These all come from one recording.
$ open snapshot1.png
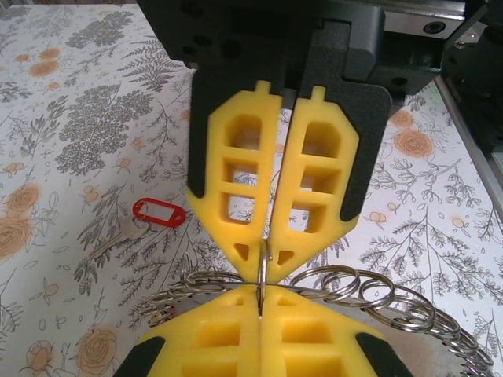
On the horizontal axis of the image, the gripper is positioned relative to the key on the right.
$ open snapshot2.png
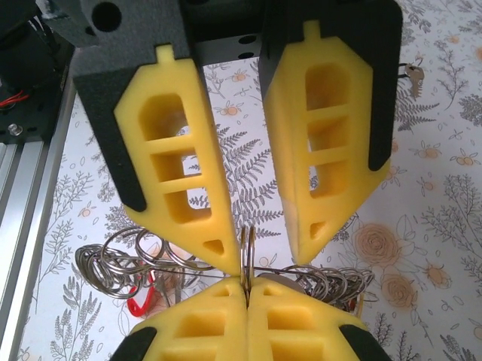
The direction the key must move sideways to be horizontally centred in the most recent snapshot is left.
